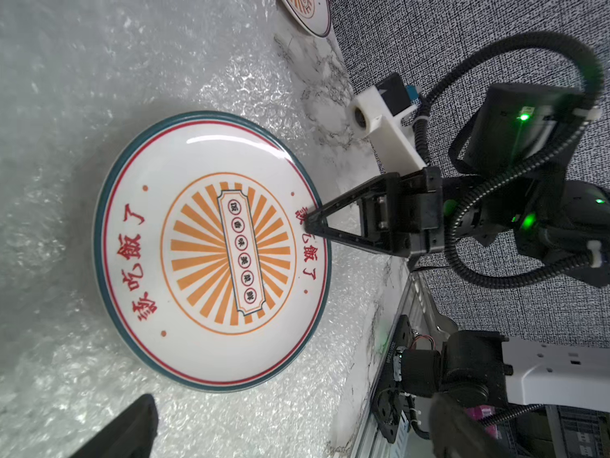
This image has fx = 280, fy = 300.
the plate at pixel (215, 271) width, estimated:
0.157m
